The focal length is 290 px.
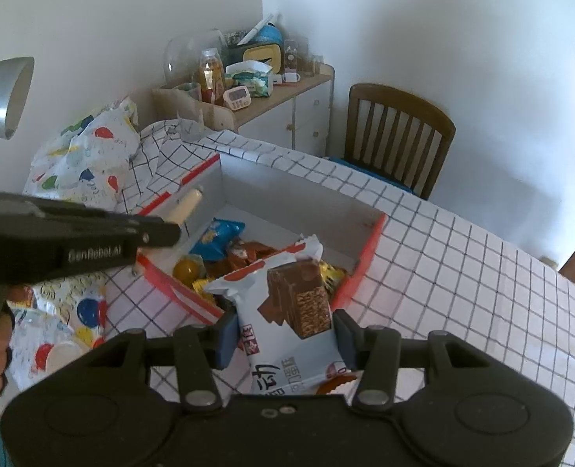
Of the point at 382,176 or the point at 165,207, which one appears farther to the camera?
the point at 382,176

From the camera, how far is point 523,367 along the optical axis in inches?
11.17

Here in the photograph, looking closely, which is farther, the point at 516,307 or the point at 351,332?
the point at 516,307

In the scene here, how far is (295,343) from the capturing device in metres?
0.125

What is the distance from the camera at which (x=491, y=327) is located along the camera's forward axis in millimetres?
336

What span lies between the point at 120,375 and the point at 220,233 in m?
0.360

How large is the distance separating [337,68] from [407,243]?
2.912ft

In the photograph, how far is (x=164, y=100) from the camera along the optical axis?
741mm

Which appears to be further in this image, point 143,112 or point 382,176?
point 382,176

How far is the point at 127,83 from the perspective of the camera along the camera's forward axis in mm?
686

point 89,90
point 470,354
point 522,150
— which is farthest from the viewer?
point 522,150

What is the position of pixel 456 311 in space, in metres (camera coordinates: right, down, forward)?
(0.244, 0.110, 0.360)

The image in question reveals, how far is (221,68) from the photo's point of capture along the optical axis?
2.255 ft

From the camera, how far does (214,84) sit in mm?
696

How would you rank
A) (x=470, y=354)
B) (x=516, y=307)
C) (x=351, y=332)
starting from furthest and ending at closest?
(x=516, y=307)
(x=351, y=332)
(x=470, y=354)

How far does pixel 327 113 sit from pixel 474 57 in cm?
63.5

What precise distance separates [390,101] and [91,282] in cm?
106.5

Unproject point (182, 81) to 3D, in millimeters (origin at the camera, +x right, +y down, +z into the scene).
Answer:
(-298, -436, 715)

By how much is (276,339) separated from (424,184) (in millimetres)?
1047

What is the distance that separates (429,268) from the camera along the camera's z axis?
41.4cm

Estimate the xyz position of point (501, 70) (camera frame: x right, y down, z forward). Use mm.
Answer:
(709, -558, 664)

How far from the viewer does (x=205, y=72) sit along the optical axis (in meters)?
0.671

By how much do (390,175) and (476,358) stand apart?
1.158 m
